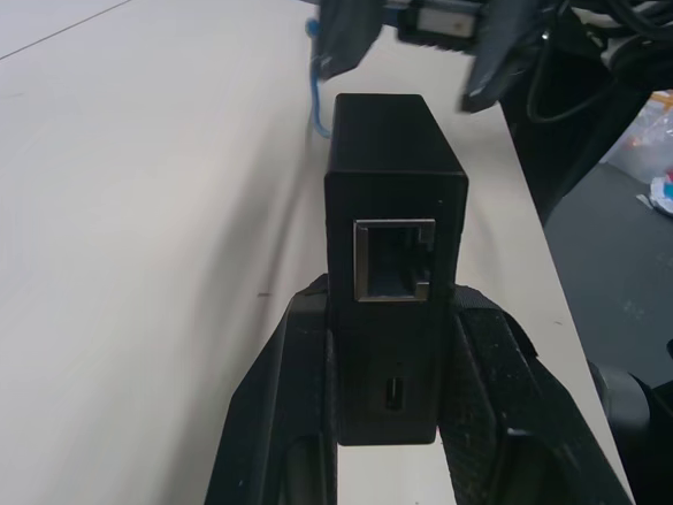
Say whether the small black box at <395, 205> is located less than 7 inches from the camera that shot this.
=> Yes
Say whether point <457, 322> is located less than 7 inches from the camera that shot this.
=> Yes
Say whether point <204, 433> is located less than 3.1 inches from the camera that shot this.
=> No
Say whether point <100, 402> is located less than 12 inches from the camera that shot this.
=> Yes
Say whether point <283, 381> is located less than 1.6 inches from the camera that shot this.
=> No
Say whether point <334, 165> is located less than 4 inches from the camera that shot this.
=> Yes
